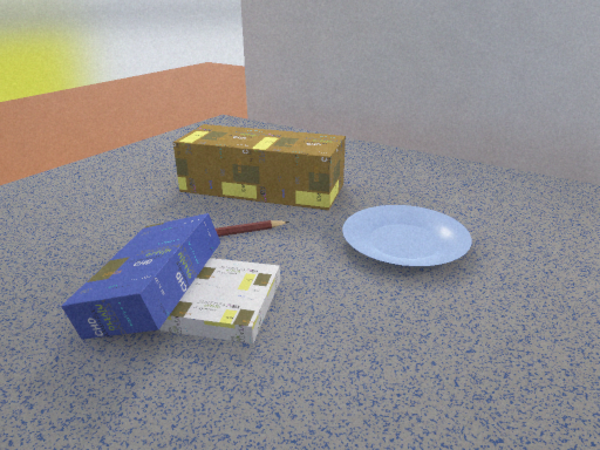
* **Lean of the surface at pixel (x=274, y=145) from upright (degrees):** 89
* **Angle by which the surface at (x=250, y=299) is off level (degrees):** 0
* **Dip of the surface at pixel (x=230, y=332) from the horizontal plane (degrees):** 90
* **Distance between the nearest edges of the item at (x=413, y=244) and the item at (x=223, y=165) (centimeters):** 4.8
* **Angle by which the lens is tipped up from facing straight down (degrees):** 62
